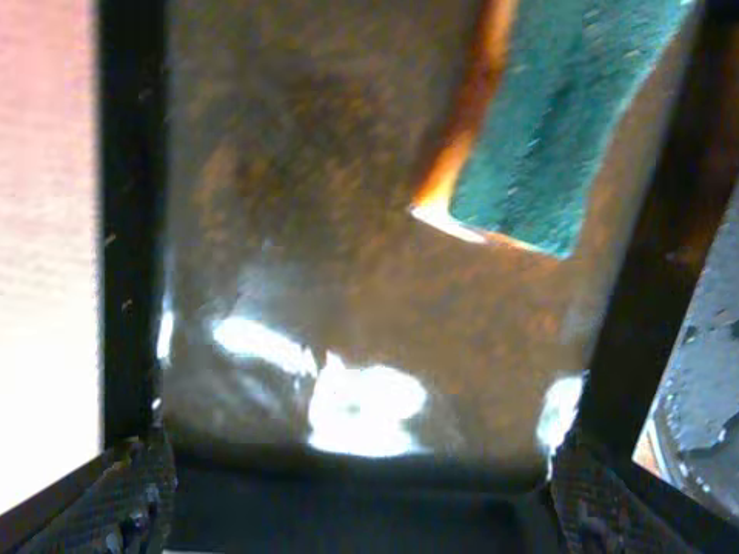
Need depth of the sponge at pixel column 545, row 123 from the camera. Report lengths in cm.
15.5 cm
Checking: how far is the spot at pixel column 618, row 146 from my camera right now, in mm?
182 mm
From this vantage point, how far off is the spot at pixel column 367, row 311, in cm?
19.4 cm
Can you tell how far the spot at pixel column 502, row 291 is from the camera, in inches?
7.7 in
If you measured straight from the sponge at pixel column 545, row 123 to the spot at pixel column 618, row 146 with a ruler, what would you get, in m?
0.045 m
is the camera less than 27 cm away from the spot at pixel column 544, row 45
yes
